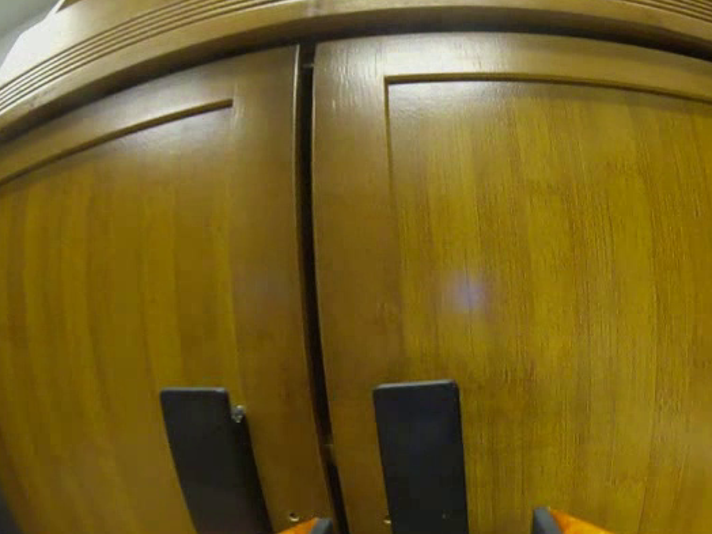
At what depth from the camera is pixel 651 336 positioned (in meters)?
0.160

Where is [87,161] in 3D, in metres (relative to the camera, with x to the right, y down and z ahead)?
(-0.157, -0.076, 0.212)

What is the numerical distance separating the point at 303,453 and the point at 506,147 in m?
0.183

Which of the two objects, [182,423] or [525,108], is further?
[525,108]

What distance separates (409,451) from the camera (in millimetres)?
152

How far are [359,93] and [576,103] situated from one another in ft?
0.334

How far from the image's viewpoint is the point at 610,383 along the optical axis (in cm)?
16.2

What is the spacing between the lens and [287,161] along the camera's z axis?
19.5cm

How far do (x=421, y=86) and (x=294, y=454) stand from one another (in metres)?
0.204

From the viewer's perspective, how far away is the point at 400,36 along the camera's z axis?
0.194m

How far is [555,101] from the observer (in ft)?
0.581

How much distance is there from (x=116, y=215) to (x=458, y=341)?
18.7 centimetres

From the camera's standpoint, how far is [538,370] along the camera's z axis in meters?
0.169

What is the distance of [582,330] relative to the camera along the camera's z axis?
0.547 feet

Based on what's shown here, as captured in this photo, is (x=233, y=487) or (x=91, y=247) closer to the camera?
(x=233, y=487)

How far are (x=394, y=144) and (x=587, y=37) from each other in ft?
0.444

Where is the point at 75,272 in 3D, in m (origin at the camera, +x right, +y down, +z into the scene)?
(-0.157, -0.004, 0.207)

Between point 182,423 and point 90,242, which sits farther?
point 90,242

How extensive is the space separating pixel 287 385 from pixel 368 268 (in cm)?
7.0

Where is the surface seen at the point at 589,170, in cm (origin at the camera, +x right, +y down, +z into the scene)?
(10.1, -5.3, 17.2)

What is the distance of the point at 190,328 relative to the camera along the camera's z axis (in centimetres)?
19.6
